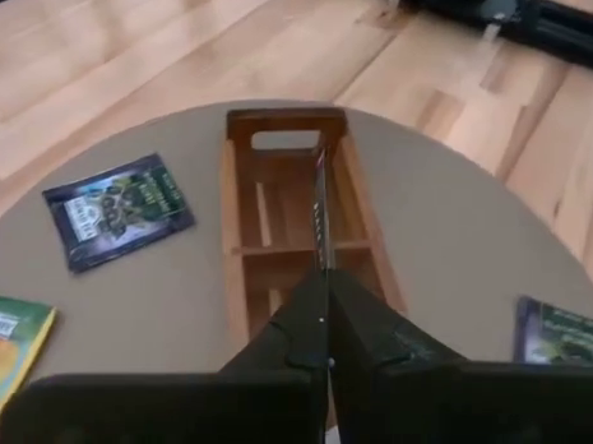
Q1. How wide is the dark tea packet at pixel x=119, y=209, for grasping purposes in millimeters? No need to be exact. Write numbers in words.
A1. seventy-four millimetres

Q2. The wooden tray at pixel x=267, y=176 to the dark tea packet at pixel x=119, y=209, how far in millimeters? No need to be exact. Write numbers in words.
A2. ninety-four millimetres

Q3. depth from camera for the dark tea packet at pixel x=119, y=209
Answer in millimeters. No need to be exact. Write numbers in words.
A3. two hundred fifty-five millimetres

